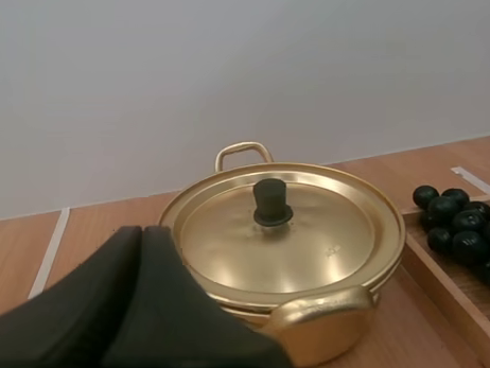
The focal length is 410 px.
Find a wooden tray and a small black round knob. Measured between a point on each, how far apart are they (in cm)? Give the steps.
Wooden tray: at (471, 305), depth ~ 25.9 cm
Small black round knob: at (273, 212), depth ~ 28.4 cm
Offset in the image plane ~ 13.4 cm
Depth offset = 28.4 - 25.9 = 2.5 cm
Distance = sqrt(offset in the image plane**2 + depth offset**2) = sqrt(13.4**2 + 2.5**2) = 13.6 cm
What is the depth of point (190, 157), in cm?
49.9
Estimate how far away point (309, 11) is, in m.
0.438
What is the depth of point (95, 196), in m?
0.513
